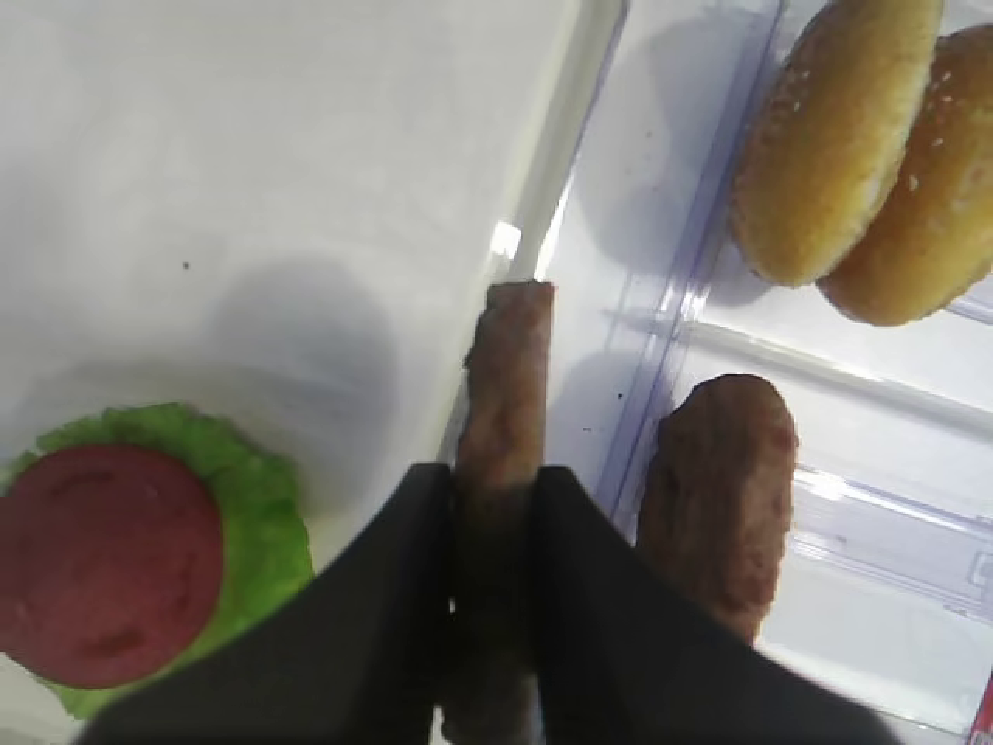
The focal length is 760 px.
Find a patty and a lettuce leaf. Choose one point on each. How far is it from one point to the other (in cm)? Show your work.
Patty: pixel (112, 542), depth ~ 26.2 cm
Lettuce leaf: pixel (253, 485), depth ~ 27.0 cm
Gap across the image ~ 4.9 cm
Depth gap = 27.0 - 26.2 = 0.8 cm
Total distance = sqrt(gap across the image**2 + depth gap**2) = sqrt(4.9**2 + 0.8**2) = 5.0 cm
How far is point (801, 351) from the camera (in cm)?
29.2
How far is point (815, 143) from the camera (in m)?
0.195
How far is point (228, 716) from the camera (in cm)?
5.4
